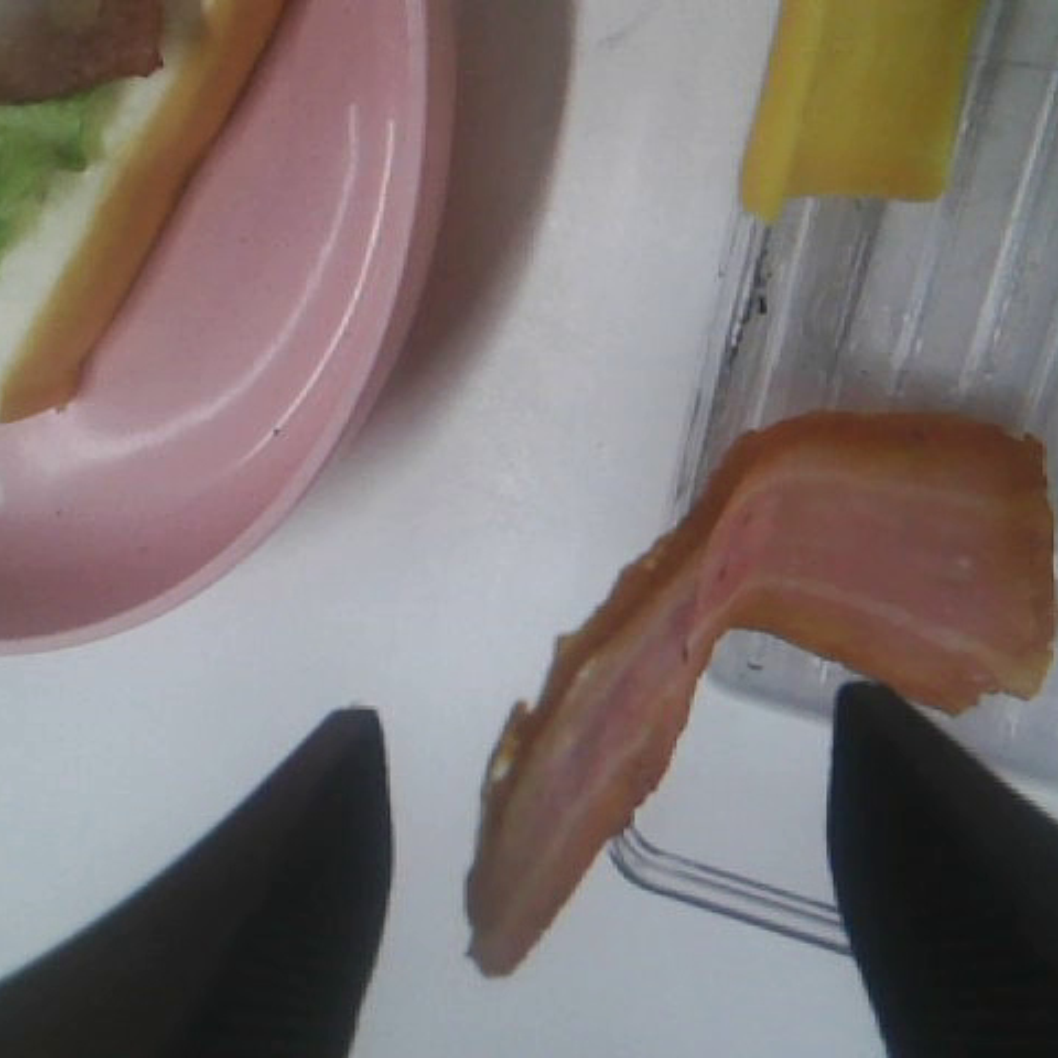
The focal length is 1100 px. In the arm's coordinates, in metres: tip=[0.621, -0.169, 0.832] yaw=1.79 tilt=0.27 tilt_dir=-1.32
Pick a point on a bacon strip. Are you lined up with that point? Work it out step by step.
Bacon strip: pixel (884, 541)
Where the gripper would land: (589, 775)
Offset right in the picture ≈ 0.030 m
Offset up in the picture ≈ 0.003 m
Picture right, in the arm's axes = (cos(yaw), sin(yaw)) = (cos(1.79), sin(1.79)) = (-0.217, 0.976)
Picture up, in the arm's axes = (-sin(yaw), cos(yaw)) = (-0.976, -0.217)
Move = offset right · picture right + offset up · picture up = 0.030 · (-0.217, 0.976) + 0.003 · (-0.976, -0.217) = (-0.009, 0.029) m
Goal = tip + move = (0.621, -0.169) + (-0.009, 0.029) = (0.612, -0.140) m
Length of the move = √((-0.009)² + 0.029²) = 0.030 m
Lined up (within 0.02 m)? 0.030 ≥ 0.02, so no
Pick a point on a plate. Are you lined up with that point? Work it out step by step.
Plate: pixel (47, 530)
Where the gripper would land: (589, 775)
Offset right in the picture ≈ -0.130 m
Offset up in the picture ≈ -0.016 m (as if seen from straight overhead; perspective puts the point's pixel above the landing spot)
Picture right, in the arm's axes = (cos(yaw), sin(yaw)) = (cos(1.79), sin(1.79)) = (-0.217, 0.976)
Picture up, in the arm's axes = (-sin(yaw), cos(yaw)) = (-0.976, -0.217)
Move = offset right · picture right + offset up · picture up = -0.130 · (-0.217, 0.976) + (-0.016) · (-0.976, -0.217) = (0.044, -0.123) m
Goal = tip + move = (0.621, -0.169) + (0.044, -0.123) = (0.665, -0.292) m
Length of the move = √(0.044² + (-0.123)²) = 0.131 m
Lined up (within 0.02 m)? 0.131 ≥ 0.02, so no
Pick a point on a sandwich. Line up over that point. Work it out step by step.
Sandwich: pixel (51, 126)
Where the gripper would land: (589, 775)
Offset right in the picture ≈ -0.105 m
Offset up in the picture ≈ 0.061 m
Picture right, in the arm's axes = (cos(yaw), sin(yaw)) = (cos(1.79), sin(1.79)) = (-0.217, 0.976)
Picture up, in the arm's axes = (-sin(yaw), cos(yaw)) = (-0.976, -0.217)
Move = offset right · picture right + offset up · picture up = -0.105 · (-0.217, 0.976) + 0.061 · (-0.976, -0.217) = (-0.037, -0.116) m
Goal = tip + move = (0.621, -0.169) + (-0.037, -0.116) = (0.584, -0.285) m
Length of the move = √((-0.037)² + (-0.116)²) = 0.122 m
Already lined up (within 0.02 m)? 0.122 ≥ 0.02, so no
